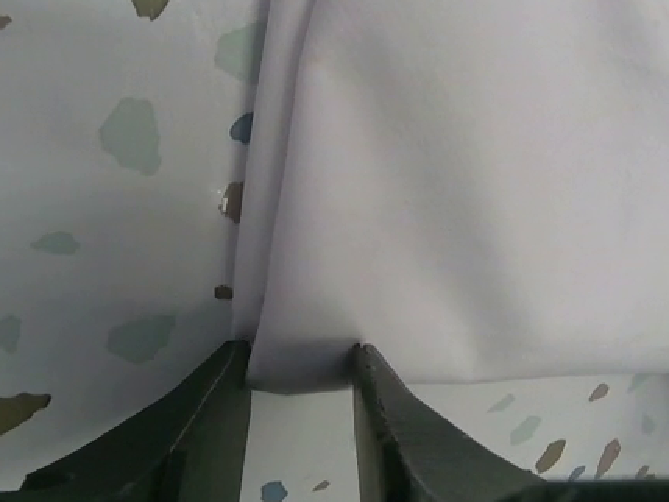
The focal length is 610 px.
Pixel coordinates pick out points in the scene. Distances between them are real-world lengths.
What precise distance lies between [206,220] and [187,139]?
19mm

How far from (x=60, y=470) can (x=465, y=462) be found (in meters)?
0.050

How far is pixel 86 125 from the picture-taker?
0.382ft

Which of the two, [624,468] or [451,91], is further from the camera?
[624,468]

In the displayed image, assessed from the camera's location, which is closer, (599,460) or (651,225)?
(651,225)

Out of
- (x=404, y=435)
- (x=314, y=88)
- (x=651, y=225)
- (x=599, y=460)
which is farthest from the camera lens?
(x=599, y=460)

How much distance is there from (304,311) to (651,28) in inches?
4.31

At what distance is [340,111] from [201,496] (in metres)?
0.078

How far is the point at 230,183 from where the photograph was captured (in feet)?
0.440

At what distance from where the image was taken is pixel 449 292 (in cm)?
15.4

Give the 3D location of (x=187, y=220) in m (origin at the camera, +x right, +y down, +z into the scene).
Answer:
(-0.032, -0.007, 0.133)

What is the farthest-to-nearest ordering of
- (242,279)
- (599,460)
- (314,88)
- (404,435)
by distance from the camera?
(599,460) > (242,279) > (314,88) > (404,435)

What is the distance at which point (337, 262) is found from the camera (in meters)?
0.138

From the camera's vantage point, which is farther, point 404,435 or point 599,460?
point 599,460

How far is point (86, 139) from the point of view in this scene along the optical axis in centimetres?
11.7

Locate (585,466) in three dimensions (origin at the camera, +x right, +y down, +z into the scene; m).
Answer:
(0.104, 0.089, 0.250)

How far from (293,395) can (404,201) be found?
62 millimetres

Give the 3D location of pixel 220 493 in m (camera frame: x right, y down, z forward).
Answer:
(-0.019, 0.041, 0.103)

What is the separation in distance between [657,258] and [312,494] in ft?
0.413

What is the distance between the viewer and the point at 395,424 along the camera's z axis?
0.091 metres

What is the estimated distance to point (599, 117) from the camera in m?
0.156

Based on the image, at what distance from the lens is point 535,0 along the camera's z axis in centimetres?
13.6

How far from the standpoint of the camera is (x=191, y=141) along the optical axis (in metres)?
0.127
